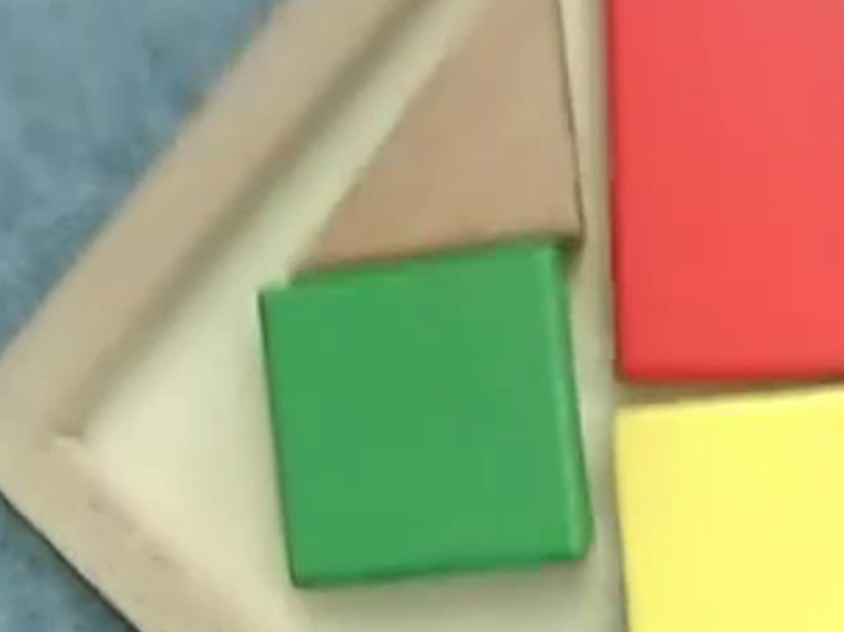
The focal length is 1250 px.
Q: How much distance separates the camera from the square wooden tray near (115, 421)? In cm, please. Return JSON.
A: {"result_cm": 15.3}
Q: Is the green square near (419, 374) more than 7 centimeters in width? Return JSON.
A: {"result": false}
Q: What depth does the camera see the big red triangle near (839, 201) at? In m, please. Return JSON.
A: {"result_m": 0.133}
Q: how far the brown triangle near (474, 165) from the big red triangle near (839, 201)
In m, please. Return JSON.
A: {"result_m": 0.041}
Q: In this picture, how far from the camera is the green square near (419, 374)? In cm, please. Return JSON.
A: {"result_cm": 14.0}
